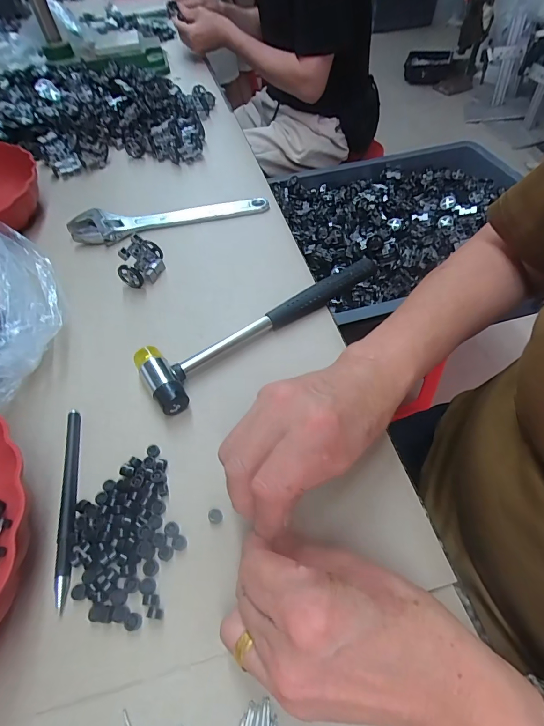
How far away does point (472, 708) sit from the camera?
148 millimetres

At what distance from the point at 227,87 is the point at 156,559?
5.657ft

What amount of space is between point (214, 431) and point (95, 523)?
0.101 m

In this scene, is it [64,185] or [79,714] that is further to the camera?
[64,185]

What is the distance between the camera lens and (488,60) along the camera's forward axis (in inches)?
80.40

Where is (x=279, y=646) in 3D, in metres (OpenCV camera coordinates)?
(0.003, 0.123, 0.155)

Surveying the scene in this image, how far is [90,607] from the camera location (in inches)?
8.40

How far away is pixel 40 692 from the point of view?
0.196 m

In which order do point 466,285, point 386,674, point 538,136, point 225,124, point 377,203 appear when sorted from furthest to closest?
point 538,136 → point 377,203 → point 225,124 → point 466,285 → point 386,674

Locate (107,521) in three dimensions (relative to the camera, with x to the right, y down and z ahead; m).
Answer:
(-0.111, 0.107, 0.240)

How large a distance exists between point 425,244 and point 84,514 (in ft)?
1.934

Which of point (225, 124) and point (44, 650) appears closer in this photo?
point (44, 650)

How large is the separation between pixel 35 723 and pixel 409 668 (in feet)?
0.652

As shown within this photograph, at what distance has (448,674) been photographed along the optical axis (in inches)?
6.03

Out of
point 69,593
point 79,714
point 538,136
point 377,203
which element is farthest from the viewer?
point 538,136

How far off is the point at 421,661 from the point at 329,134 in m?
0.996

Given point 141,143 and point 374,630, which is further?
point 141,143

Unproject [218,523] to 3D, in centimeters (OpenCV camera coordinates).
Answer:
(-3.6, 10.8, 23.9)

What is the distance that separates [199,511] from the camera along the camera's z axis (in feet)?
0.807

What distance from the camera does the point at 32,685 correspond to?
0.199 m

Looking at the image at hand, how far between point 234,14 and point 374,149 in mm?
470

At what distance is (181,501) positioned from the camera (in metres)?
0.250

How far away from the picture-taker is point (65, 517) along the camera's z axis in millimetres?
243
